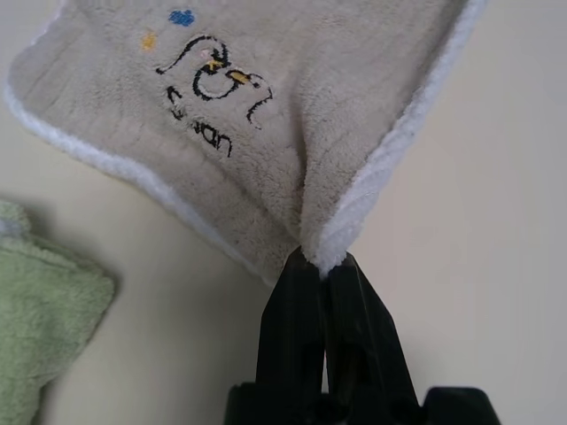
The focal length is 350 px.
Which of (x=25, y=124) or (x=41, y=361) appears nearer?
(x=41, y=361)

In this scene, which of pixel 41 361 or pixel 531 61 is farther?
pixel 531 61

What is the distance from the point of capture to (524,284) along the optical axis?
16.0cm

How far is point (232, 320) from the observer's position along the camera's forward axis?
0.524ft

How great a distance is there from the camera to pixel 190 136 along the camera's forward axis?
170 millimetres

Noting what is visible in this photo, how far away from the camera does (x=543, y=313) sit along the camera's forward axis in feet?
0.514

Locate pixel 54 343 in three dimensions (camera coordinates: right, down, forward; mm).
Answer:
(-90, 50, 138)

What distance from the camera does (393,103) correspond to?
158 millimetres

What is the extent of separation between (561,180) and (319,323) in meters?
0.158

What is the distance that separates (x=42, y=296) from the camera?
5.11 inches

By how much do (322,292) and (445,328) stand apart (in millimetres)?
89

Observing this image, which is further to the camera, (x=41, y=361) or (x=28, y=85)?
(x=28, y=85)

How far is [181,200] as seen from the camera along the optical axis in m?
0.163

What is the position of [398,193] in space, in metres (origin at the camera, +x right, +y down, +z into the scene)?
(0.057, -0.011, 0.171)

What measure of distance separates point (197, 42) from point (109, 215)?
0.335 feet

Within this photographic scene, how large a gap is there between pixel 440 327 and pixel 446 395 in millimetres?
100

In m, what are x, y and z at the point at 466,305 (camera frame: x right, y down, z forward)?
(0.084, 0.041, 0.158)

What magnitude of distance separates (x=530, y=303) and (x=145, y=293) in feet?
0.579

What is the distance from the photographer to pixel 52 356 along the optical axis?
140mm

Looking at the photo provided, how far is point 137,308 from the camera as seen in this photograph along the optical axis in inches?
6.38

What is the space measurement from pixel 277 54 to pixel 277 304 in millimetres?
139
